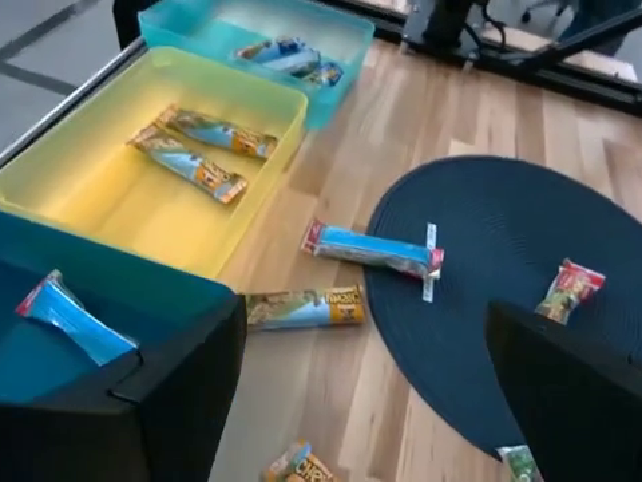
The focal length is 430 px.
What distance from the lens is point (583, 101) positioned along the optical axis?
2.236ft

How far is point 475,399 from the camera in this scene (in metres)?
0.36

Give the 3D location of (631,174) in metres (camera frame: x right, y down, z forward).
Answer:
(0.433, -0.092, 0.583)

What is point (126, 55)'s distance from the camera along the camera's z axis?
0.55 meters

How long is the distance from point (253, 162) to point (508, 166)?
32.6 centimetres

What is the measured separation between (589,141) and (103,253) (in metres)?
0.64

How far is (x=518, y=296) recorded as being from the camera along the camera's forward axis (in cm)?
42.8

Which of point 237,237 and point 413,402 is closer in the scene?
point 413,402

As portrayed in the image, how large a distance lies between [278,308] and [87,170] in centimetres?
24.9

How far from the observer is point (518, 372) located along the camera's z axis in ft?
0.29

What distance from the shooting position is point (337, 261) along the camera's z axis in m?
0.43

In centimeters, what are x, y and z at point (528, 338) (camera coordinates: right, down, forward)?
(4.2, 1.9, 8.5)

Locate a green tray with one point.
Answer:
(305, 27)

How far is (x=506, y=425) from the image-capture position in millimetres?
348

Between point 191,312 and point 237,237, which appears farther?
point 237,237

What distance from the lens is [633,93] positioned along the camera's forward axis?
0.69m

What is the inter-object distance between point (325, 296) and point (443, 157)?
0.896 ft

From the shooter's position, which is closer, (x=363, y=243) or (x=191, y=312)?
(x=191, y=312)
